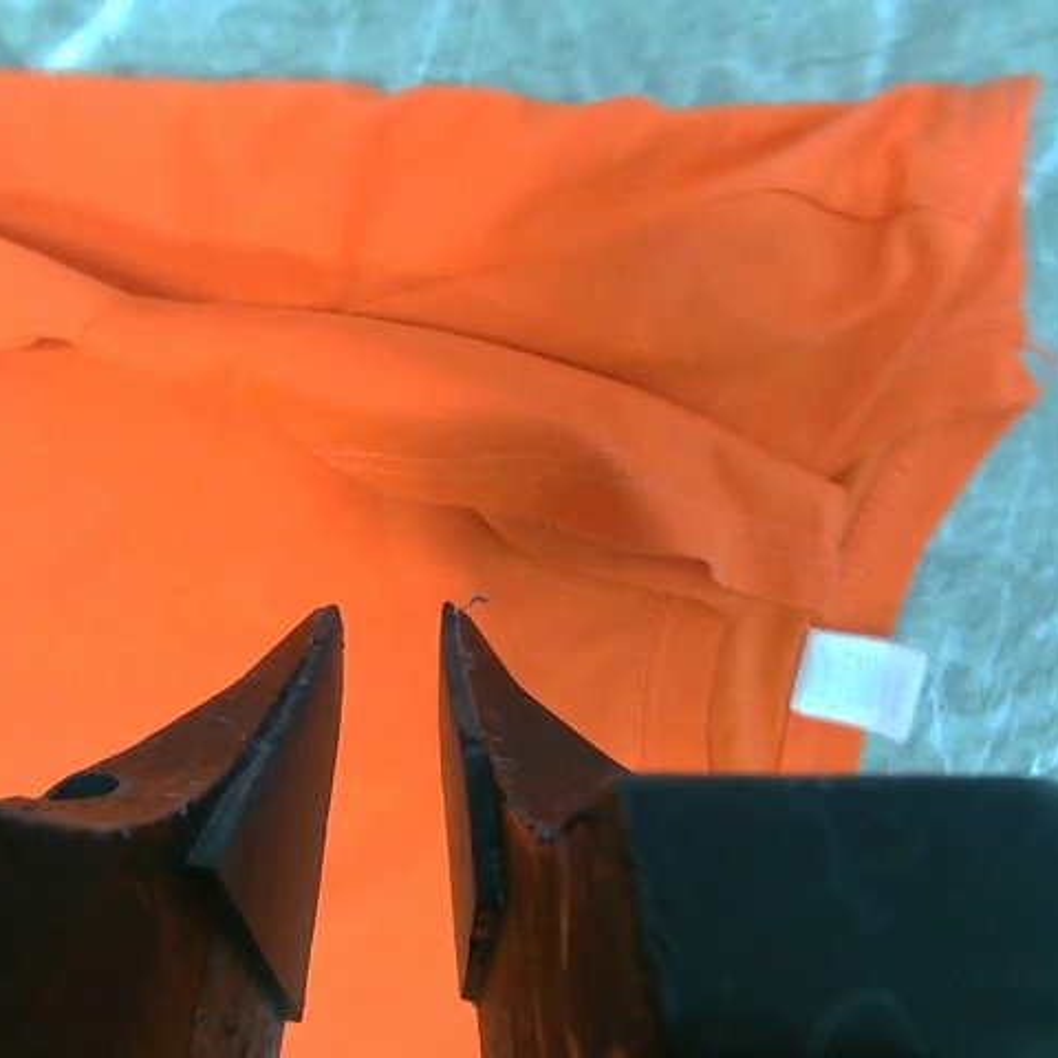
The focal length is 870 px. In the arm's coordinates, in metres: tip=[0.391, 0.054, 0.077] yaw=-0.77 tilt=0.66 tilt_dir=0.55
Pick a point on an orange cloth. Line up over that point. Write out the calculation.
Orange cloth: at (95, 375)
Where the gripper would land: (349, 538)
Error right in the image: about -0.056 m
Error up in the image: about 0.040 m
Image right, in the arm's axes = (cos(yaw), sin(yaw)) = (cos(-0.77), sin(-0.77)) = (0.718, -0.696)
Image up, in the arm's axes = (-sin(yaw), cos(yaw)) = (0.696, 0.718)
Move = error right * image right + error up * image up = -0.056 * (0.718, -0.696) + 0.040 * (0.696, 0.718) = (-0.012, 0.068) m
Target = tip + move = (0.391, 0.054) + (-0.012, 0.068) = (0.379, 0.122) m
Length of the move = sqrt((-0.012)^2 + 0.068^2) = 0.069 m
Lined up before moving (within 0.02 m)? 0.069 >= 0.02, so no
